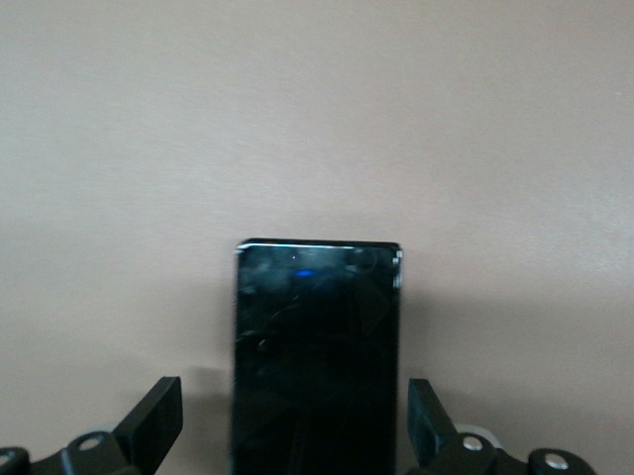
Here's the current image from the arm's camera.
Operator: depth of the long slim black phone located at (317, 356)
(Unit: inches) Tell me briefly.
Robot: About 6.2 in from the camera.
Operator: How much do the fingers need to go left or right to get in line with the long slim black phone located at (317, 356)? (Unit: inches) Tell me briefly.
Robot: Looks like 0.4 in right.
Operator: in my own camera frame should I move up or down so I'm pointing straight at the long slim black phone located at (317, 356)
Answer in a sentence.
Robot: Move up in the image.
